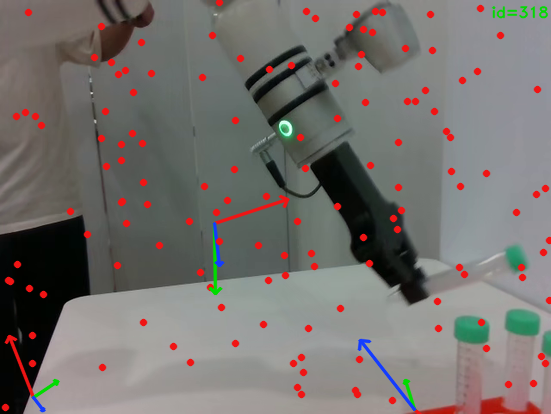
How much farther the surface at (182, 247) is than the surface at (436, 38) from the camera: 3.5 feet.
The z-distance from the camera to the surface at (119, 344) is 2.0 feet.
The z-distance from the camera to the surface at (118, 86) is 6.5 feet.
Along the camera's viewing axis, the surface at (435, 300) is 2.4 feet out.
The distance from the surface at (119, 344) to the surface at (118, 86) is 5.1 feet.
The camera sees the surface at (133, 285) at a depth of 6.9 feet.
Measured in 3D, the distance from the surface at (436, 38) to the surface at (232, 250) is 4.3 feet.
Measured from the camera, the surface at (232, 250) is 7.1 feet away.
